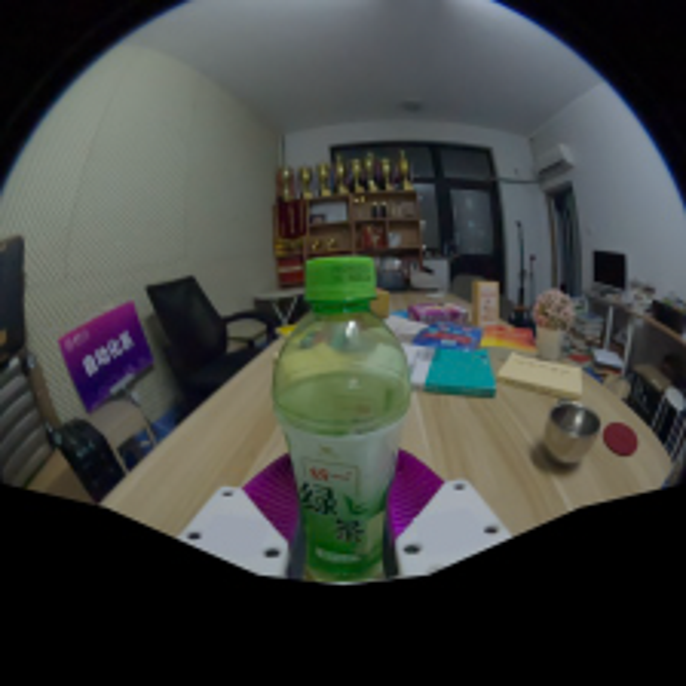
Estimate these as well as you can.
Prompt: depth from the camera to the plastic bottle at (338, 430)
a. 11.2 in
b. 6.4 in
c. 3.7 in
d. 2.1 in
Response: c. 3.7 in

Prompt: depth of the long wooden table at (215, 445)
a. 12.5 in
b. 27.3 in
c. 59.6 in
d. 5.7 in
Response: a. 12.5 in

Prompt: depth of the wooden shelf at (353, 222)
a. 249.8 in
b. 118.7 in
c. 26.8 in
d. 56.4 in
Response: b. 118.7 in

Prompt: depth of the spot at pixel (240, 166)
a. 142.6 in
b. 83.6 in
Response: b. 83.6 in

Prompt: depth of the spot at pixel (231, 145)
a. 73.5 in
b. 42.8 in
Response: a. 73.5 in

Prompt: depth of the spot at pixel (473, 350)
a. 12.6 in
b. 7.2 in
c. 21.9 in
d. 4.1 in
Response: c. 21.9 in

